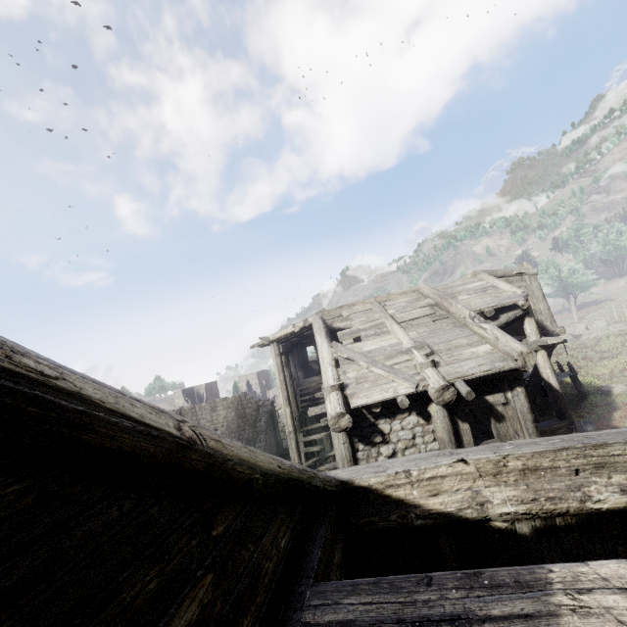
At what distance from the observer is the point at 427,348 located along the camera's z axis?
8938 mm

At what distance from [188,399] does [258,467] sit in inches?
2730

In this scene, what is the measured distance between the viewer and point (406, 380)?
789 cm

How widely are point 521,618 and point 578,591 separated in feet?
1.42

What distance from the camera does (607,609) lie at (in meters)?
1.77

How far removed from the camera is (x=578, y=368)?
26.1 m

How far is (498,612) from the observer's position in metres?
1.88

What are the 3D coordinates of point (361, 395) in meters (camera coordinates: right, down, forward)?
(1.21, 2.08, 7.96)

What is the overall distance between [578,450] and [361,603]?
3278 mm

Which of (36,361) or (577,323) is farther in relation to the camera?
(577,323)

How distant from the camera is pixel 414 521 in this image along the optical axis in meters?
4.02

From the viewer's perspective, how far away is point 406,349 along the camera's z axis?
9250 mm

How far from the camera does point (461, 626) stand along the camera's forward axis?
6.08 feet

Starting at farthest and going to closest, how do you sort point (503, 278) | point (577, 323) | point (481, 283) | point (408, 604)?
point (577, 323), point (503, 278), point (481, 283), point (408, 604)

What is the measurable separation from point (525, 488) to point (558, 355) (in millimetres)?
34096

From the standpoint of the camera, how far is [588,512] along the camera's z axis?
12.2 feet

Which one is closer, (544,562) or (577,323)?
(544,562)

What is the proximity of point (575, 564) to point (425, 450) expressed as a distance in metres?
6.17

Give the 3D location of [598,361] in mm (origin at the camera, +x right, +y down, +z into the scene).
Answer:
(23532, 4010, 25922)

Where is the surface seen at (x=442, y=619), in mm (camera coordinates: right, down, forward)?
(786, 1868, 1913)

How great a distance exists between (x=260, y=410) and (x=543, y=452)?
30657 mm

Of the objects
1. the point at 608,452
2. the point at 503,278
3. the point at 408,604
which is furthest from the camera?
the point at 503,278
